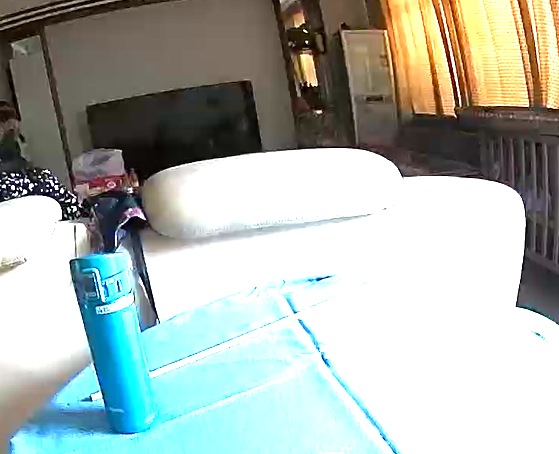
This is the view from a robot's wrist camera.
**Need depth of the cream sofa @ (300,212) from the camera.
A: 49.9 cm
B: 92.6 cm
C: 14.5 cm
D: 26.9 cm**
B

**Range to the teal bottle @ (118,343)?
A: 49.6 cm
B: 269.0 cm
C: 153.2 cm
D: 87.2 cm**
A

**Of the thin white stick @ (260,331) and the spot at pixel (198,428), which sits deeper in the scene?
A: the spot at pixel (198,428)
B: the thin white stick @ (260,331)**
B

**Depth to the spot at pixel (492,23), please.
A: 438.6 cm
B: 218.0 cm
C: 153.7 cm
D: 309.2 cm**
D

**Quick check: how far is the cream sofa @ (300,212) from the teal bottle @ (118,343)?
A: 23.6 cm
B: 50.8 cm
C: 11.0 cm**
B

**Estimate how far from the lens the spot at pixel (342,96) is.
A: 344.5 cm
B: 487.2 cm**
B

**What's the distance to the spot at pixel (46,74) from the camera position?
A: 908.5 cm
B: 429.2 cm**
B

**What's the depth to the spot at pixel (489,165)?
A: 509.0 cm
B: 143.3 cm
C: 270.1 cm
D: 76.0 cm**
C

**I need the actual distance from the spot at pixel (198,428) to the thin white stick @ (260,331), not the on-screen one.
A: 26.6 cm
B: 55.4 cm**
A

